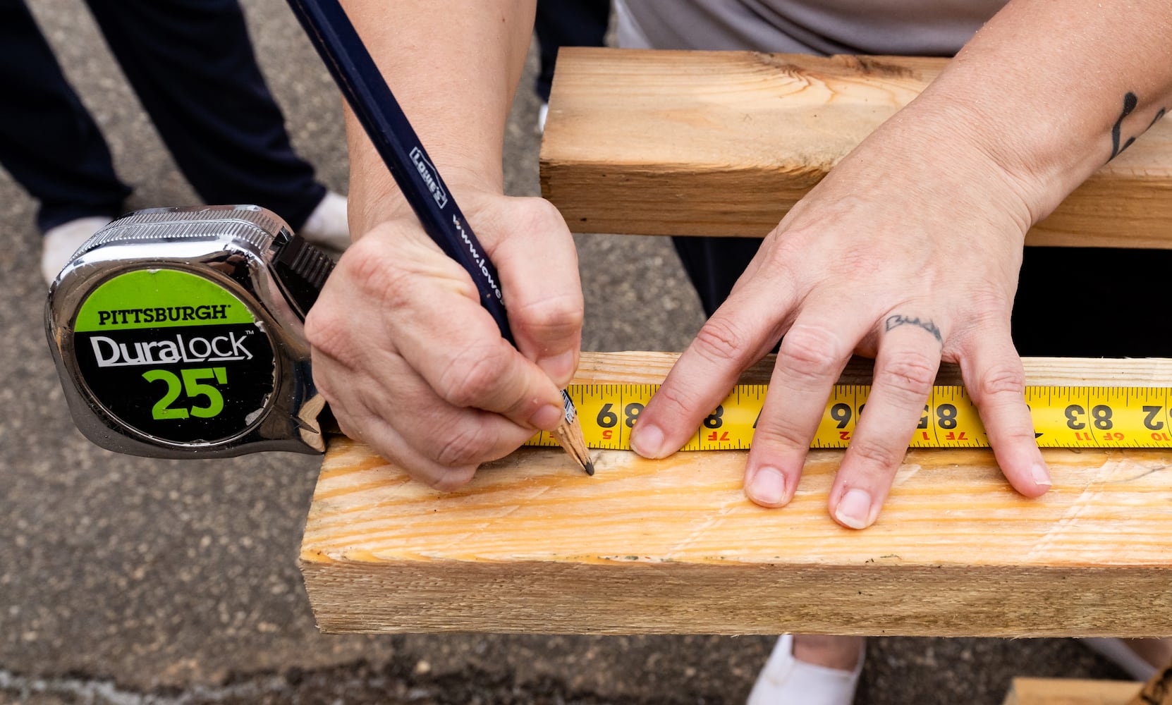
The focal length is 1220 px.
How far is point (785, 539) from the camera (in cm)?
35.0
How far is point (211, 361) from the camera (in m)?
0.367
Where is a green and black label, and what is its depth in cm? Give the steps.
Pixel: (175, 356)
Endpoints: (81, 309), (266, 400)
Size in pixels = √((266 − 81)² + (400 − 309)²) = 206 px
Real size ≈ 6.2 cm
Depth = focal length × real size / size in pixels = 1220 × 6.2 / 206 = 36.7 cm
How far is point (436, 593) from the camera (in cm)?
35.6
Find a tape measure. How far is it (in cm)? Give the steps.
Pixel: (189, 333)
Endpoints: (46, 319), (308, 347)
Size in pixels = √((308 − 46)² + (347 − 319)²) = 263 px
Real size ≈ 7.8 cm
Depth = focal length × real size / size in pixels = 1220 × 7.8 / 263 = 36.2 cm
